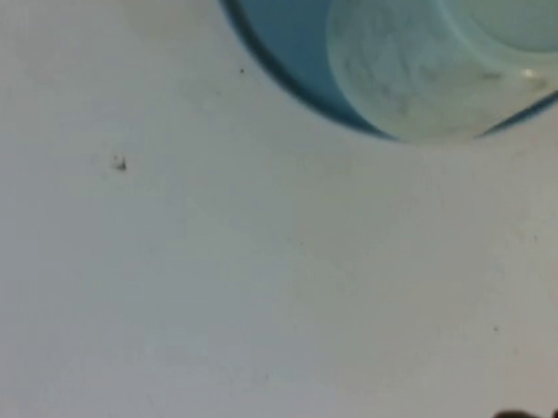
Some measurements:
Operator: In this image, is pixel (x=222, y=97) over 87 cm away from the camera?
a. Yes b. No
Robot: b
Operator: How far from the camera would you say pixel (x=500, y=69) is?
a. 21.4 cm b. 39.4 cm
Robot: a
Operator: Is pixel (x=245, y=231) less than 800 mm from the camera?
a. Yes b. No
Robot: a
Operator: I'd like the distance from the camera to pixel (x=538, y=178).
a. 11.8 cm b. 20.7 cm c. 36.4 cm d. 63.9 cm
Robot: c
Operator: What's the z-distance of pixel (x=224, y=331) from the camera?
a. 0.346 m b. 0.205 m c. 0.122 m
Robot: a
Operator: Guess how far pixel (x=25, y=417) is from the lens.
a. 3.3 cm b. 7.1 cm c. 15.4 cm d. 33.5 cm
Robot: d
